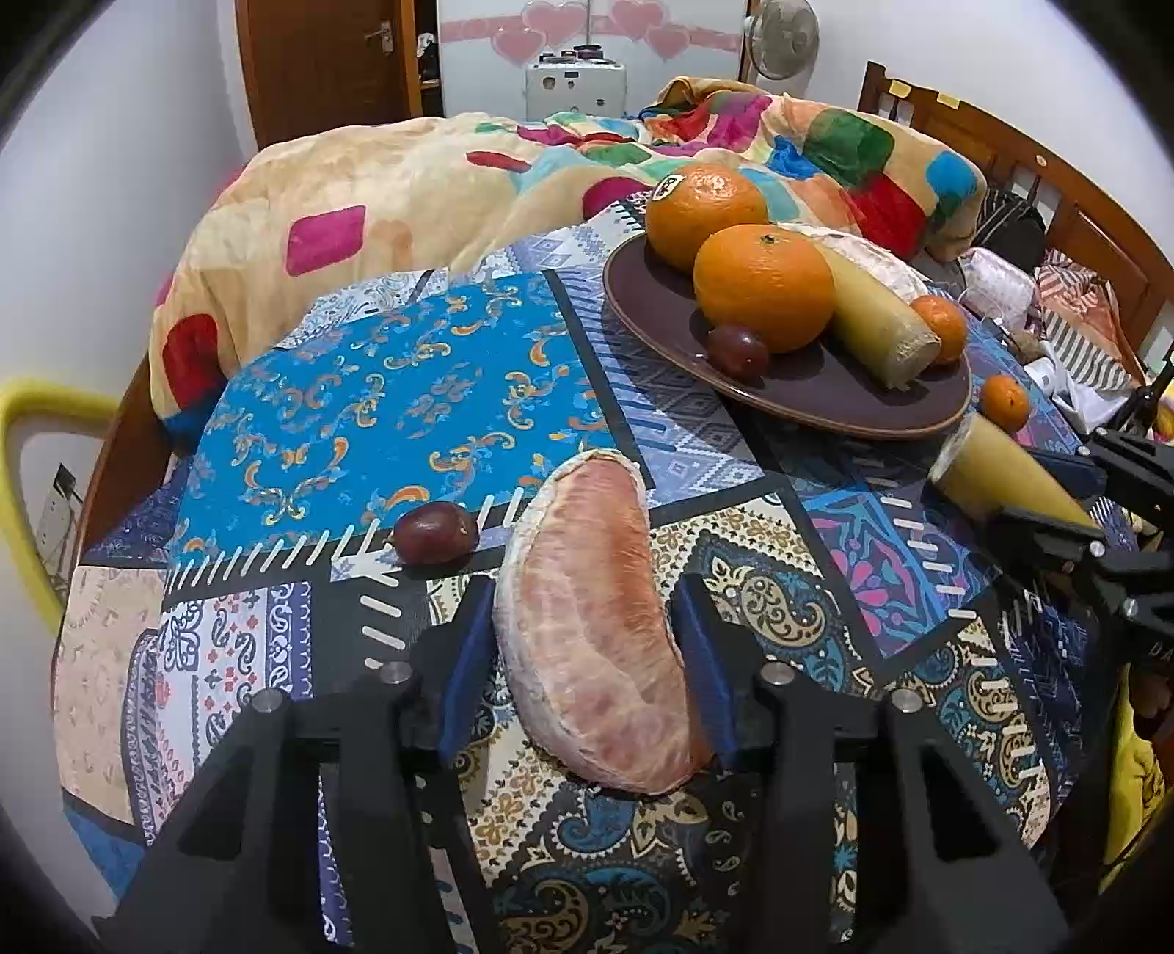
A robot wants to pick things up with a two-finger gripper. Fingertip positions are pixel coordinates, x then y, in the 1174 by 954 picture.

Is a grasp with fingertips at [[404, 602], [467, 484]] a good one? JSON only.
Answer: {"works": true}

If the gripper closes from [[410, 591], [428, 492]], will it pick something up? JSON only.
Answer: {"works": true}

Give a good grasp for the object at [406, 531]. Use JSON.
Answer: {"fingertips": [[438, 599], [439, 486]]}

